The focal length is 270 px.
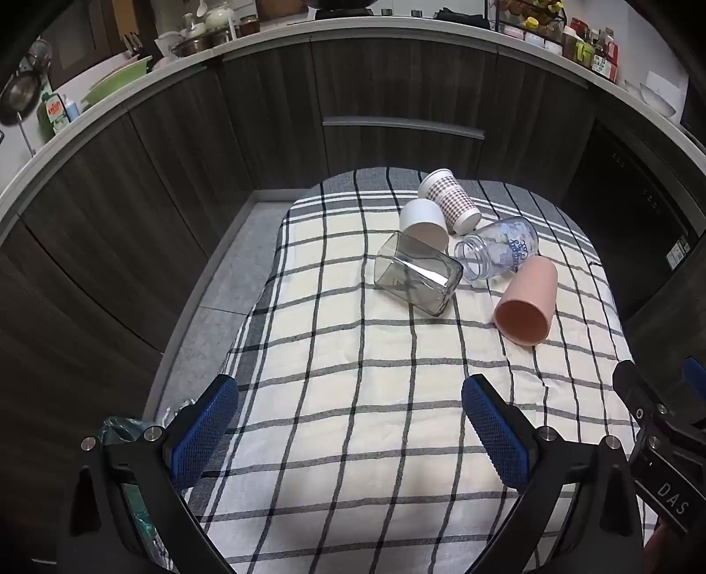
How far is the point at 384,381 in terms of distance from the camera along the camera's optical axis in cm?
28.9

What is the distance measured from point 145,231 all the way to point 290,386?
2.284ft

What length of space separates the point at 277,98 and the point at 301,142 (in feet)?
0.720

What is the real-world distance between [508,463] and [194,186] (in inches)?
41.29

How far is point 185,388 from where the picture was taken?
78.5cm

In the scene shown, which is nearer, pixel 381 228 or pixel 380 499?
pixel 380 499

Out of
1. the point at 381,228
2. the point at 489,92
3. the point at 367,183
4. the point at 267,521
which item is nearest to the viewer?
the point at 267,521

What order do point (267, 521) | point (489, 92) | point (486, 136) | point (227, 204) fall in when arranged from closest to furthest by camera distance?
1. point (267, 521)
2. point (489, 92)
3. point (486, 136)
4. point (227, 204)

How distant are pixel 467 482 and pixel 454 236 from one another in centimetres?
34.9

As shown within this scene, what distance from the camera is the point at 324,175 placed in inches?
42.54

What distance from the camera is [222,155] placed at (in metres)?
0.892

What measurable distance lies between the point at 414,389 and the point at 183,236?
2.913ft

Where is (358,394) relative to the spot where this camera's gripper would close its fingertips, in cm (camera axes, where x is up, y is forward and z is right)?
(-6.8, 15.2, 0.9)

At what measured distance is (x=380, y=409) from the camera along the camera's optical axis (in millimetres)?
272

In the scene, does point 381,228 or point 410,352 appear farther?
point 381,228

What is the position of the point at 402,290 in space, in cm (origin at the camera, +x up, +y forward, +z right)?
(1.1, 32.0, 6.1)

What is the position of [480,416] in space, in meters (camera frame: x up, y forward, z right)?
(-0.043, 0.086, 0.048)

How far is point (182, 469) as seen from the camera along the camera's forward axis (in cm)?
5.4

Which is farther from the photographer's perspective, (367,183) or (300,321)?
(367,183)

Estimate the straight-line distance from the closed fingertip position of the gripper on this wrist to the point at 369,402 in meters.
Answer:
0.166

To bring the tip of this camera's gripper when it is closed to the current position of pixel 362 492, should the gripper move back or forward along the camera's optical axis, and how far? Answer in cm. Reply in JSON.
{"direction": "forward", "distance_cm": 9.1}

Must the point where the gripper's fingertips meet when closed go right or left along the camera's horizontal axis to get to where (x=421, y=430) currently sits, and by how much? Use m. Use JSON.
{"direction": "right", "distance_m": 0.075}

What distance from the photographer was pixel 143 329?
655 millimetres

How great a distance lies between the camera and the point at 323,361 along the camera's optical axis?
1.005 ft

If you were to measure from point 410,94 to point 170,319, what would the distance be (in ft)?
3.682

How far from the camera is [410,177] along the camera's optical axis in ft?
1.628

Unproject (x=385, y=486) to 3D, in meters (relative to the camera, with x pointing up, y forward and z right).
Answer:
(-0.187, 0.224, 0.035)
